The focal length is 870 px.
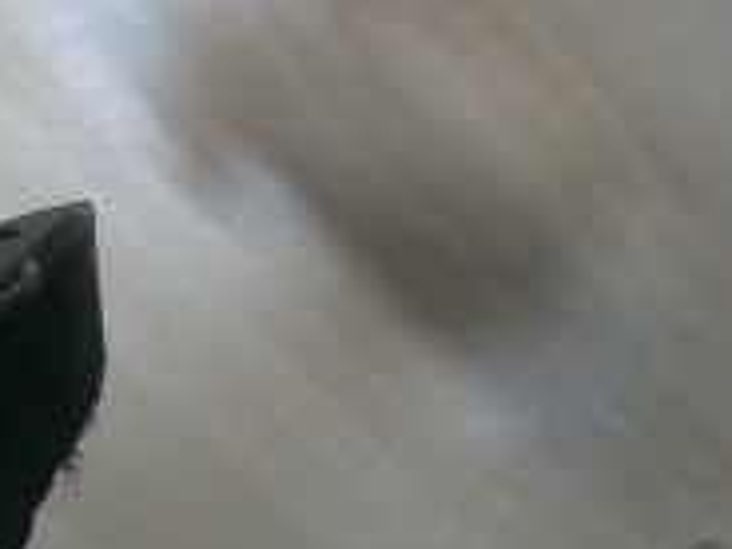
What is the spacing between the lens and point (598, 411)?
142mm

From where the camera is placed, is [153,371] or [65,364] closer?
[65,364]

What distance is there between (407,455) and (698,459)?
4.8 centimetres

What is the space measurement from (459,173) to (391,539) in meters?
0.067

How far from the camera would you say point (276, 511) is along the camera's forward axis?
15.2 cm

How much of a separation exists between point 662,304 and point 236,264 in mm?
65

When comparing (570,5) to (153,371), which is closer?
(570,5)

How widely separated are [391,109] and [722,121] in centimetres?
4.6

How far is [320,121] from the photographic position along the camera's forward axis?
12.3 centimetres

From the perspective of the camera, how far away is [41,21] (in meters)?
0.119

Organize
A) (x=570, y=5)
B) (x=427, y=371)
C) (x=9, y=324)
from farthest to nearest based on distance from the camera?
(x=427, y=371) → (x=570, y=5) → (x=9, y=324)

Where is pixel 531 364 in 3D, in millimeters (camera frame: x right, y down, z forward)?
(26, 14, 138)

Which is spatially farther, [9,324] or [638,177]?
[638,177]

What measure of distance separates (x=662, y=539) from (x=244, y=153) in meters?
0.097

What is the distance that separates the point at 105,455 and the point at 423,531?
5.6cm

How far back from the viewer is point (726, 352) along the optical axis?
0.447 feet

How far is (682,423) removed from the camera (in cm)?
14.2

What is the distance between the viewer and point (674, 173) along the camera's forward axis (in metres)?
0.124

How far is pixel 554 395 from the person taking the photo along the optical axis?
14.1 centimetres

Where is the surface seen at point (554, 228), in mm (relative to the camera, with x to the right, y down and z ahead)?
(28, -7, 129)

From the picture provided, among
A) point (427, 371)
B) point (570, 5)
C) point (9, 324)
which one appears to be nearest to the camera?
point (9, 324)

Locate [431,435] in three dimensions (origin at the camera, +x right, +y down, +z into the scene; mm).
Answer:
(11, 26, 145)

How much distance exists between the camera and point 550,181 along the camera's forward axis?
0.412 ft
